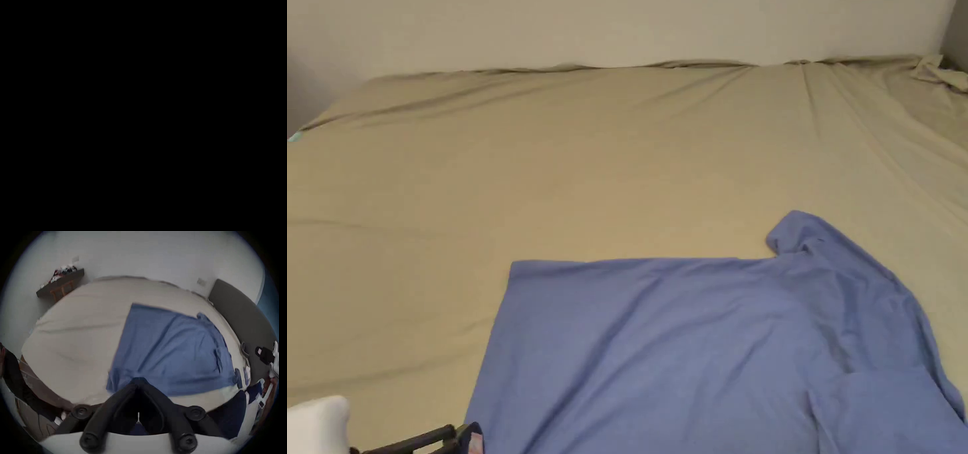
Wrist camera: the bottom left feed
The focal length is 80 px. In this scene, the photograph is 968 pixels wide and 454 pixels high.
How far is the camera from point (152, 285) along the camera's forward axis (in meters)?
0.74

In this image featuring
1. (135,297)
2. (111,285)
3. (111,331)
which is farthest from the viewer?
(111,285)

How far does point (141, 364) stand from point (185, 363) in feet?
0.50

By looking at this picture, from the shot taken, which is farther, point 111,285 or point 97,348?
point 111,285

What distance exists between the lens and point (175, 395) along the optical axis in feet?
0.61

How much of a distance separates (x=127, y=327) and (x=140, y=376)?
189 mm

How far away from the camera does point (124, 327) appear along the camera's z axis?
0.31m

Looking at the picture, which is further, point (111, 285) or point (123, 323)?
point (111, 285)

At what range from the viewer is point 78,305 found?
406 mm

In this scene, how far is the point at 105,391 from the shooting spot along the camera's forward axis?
0.18 m

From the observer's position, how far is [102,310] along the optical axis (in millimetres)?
372

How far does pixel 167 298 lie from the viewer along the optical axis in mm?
558

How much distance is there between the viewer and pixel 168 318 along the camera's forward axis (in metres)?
0.39

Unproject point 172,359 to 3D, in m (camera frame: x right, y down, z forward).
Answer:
(0.106, 0.054, 0.252)

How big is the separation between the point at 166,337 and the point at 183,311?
0.30 metres

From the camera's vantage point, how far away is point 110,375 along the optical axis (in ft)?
0.68

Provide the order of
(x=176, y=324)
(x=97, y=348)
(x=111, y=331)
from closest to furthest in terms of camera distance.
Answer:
(x=97, y=348) → (x=111, y=331) → (x=176, y=324)

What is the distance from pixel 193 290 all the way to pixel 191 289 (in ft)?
0.21

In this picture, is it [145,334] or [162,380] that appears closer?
[162,380]

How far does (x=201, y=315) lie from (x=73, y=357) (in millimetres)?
784

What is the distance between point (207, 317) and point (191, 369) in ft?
1.80

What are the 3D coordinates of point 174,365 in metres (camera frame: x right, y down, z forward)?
(0.109, 0.072, 0.240)

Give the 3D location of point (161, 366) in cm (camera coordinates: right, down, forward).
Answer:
(6.4, 7.0, 23.5)
